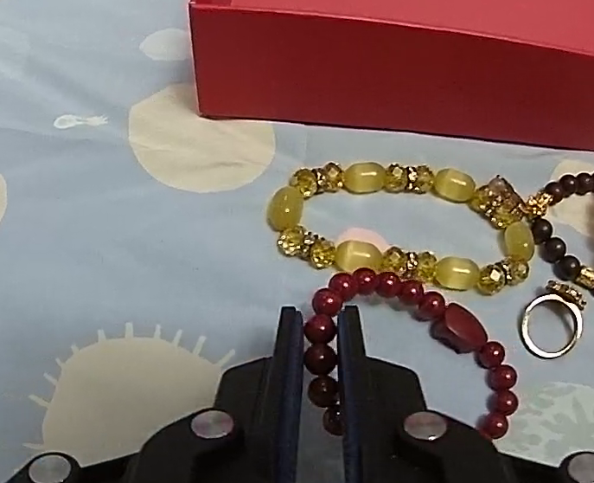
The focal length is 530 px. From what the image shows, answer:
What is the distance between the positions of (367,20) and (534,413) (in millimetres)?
127

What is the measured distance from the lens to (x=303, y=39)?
0.152 meters

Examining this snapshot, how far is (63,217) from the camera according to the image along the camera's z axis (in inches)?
6.38

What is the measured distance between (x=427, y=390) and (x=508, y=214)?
67mm

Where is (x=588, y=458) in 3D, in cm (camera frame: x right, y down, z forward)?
(4.2, 3.3, 6.5)

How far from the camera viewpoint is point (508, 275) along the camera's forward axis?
15.8 centimetres

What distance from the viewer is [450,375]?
0.146 meters

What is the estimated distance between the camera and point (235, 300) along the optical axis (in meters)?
0.154

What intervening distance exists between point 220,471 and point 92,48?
18.6 centimetres

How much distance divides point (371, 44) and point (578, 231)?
0.100m

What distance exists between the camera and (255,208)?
0.170 meters

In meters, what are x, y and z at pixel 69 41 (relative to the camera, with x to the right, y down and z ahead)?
(-0.099, -0.084, 0.203)

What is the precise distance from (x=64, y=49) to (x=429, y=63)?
0.491 feet

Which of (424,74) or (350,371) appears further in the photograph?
(424,74)

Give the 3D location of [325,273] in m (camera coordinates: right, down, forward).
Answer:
(0.009, 0.010, 0.161)

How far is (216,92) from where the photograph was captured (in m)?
0.174

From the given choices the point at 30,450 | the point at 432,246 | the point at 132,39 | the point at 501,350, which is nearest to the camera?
the point at 30,450

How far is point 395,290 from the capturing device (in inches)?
6.13

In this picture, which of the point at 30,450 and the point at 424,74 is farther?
the point at 424,74

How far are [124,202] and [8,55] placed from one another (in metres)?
0.101

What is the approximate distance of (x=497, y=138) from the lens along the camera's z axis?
7.42 inches

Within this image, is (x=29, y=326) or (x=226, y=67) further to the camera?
(x=226, y=67)

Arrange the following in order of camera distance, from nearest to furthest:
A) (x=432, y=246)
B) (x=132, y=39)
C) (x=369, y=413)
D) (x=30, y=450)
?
(x=369, y=413), (x=30, y=450), (x=432, y=246), (x=132, y=39)
